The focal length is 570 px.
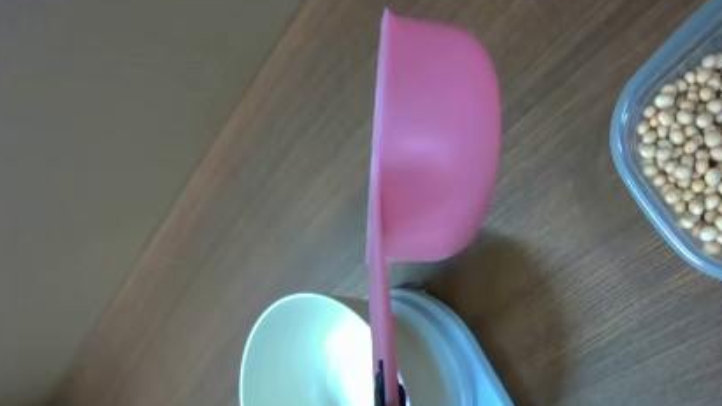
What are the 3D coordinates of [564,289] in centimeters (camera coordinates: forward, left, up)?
(35.7, -13.2, -5.6)

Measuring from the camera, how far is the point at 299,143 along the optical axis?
1.768 feet

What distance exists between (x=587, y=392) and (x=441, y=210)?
0.871 ft

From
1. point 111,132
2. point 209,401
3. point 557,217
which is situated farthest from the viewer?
point 209,401

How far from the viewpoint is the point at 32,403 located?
98.4 cm

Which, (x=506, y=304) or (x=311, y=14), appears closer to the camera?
(x=506, y=304)

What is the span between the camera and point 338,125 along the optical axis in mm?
503

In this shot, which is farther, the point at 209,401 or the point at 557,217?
the point at 209,401

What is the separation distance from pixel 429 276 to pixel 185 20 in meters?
0.30

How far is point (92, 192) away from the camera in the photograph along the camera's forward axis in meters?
0.62

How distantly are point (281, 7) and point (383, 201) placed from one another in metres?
0.44

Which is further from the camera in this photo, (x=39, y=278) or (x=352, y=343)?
(x=39, y=278)

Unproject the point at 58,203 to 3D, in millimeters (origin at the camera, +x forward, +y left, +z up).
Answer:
(615, 312, -1)

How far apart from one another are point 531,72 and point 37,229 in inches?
21.19

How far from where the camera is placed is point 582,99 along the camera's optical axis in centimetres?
35.0

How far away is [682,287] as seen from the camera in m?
0.31

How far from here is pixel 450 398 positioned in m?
0.36

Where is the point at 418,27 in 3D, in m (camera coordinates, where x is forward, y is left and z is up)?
(0.150, -0.015, 0.045)

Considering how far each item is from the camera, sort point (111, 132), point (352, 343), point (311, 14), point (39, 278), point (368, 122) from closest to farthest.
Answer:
point (352, 343), point (368, 122), point (311, 14), point (111, 132), point (39, 278)

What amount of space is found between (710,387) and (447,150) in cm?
26.1

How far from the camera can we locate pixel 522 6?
38.0cm

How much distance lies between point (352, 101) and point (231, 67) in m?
0.14

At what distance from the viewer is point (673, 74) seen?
0.836 ft
